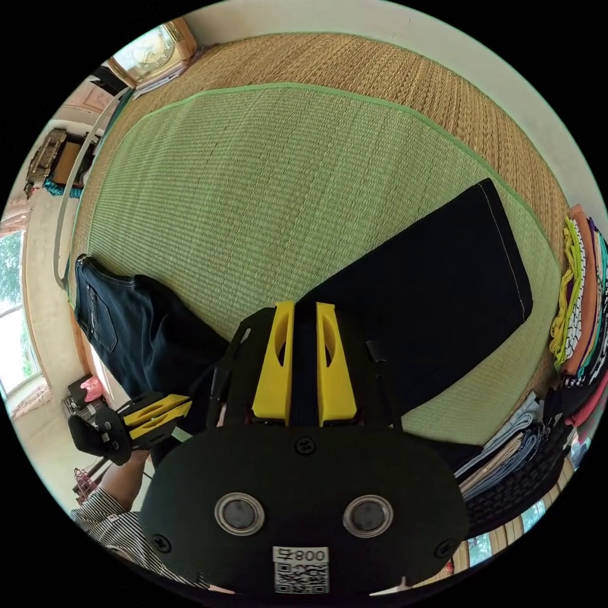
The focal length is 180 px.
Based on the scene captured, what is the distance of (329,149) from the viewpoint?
0.496ft

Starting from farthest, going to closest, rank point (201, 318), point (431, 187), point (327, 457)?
point (201, 318) → point (431, 187) → point (327, 457)

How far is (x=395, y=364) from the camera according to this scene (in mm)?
193

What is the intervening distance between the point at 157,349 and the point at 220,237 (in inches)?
6.72

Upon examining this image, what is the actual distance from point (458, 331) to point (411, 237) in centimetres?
13.1

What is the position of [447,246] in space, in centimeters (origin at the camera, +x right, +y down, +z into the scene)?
(15.8, -7.1, 15.6)

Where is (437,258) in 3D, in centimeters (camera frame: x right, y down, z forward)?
(14.4, -5.5, 16.1)

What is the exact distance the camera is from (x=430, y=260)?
16.3cm

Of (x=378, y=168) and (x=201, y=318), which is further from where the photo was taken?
(x=201, y=318)

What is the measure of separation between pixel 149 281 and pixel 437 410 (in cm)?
47.5

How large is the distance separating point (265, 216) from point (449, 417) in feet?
1.311

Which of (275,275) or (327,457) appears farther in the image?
(275,275)

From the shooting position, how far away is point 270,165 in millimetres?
164

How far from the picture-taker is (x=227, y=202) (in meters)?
0.180

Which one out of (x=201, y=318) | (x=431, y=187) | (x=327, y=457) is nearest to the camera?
(x=327, y=457)

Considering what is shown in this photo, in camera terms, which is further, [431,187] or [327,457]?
[431,187]

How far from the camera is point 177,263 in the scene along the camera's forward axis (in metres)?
0.208

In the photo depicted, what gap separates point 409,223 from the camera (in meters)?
0.160

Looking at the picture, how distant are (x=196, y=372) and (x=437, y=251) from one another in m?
0.336

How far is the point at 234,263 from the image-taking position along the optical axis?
0.197m

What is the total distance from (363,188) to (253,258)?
14.3 cm

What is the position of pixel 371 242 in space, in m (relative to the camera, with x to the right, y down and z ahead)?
(0.067, -0.069, 0.171)

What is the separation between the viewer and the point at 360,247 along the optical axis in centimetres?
17.4
